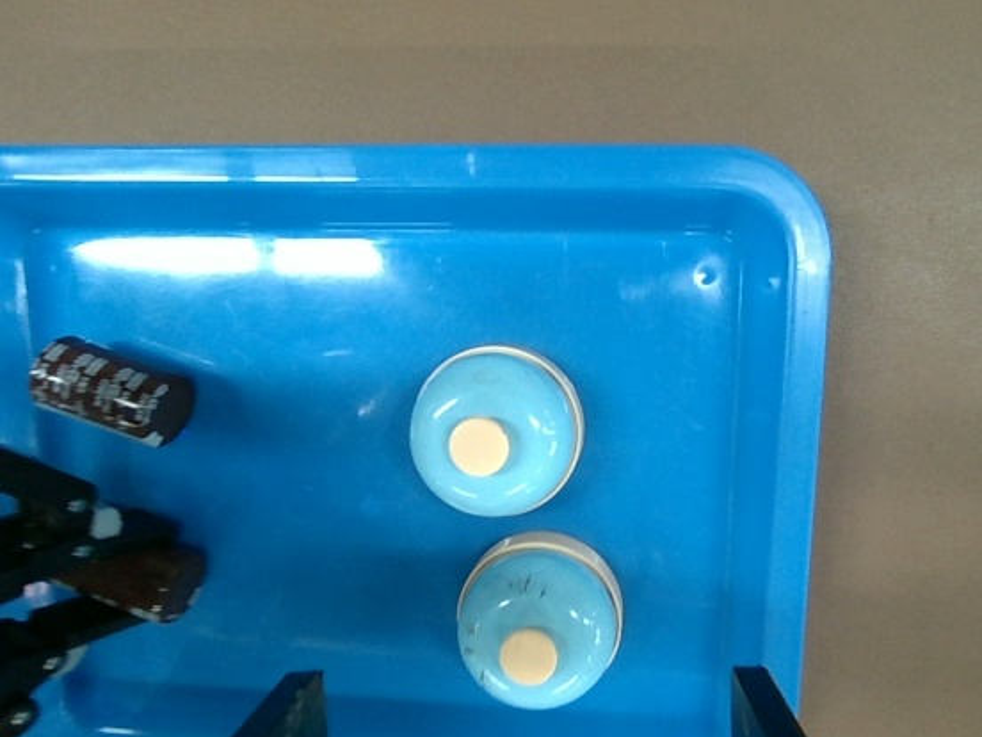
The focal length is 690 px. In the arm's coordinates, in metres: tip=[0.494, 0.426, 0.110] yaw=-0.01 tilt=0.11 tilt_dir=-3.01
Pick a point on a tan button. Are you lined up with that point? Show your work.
Tan button: pixel (527, 657)
Where the gripper would land: (567, 561)
Gap right in the image ≈ -0.013 m
Gap up in the image ≈ -0.028 m
Image right, in the arm's axes = (cos(yaw), sin(yaw)) = (cos(-0.01), sin(-0.01)) = (1.000, -0.010)
Image up, in the arm's axes = (-sin(yaw), cos(yaw)) = (0.010, 1.000)
Move = gap right × image right + gap up × image up = -0.013 × (1.000, -0.010) + (-0.028) × (0.010, 1.000) = (-0.013, -0.028) m
Target = tip + move = (0.494, 0.426) + (-0.013, -0.028) = (0.481, 0.398) m
Distance to move = √((-0.013)² + (-0.028)²) = 0.031 m
Lined up (within 0.02 m)? 0.031 ≥ 0.02, so no
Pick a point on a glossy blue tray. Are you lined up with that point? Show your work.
Glossy blue tray: pixel (306, 280)
Where the gripper would land: (567, 561)
Gap right in the image ≈ -0.102 m
Gap up in the image ≈ 0.104 m
Image right, in the arm's axes = (cos(yaw), sin(yaw)) = (cos(-0.01), sin(-0.01)) = (1.000, -0.010)
Image up, in the arm's axes = (-sin(yaw), cos(yaw)) = (0.010, 1.000)
Move = gap right × image right + gap up × image up = -0.102 × (1.000, -0.010) + 0.104 × (0.010, 1.000) = (-0.101, 0.105) m
Target = tip + move = (0.494, 0.426) + (-0.101, 0.105) = (0.393, 0.531) m
Distance to move = √((-0.101)² + 0.105²) = 0.146 m
Lined up (within 0.02 m)? 0.146 ≥ 0.02, so no
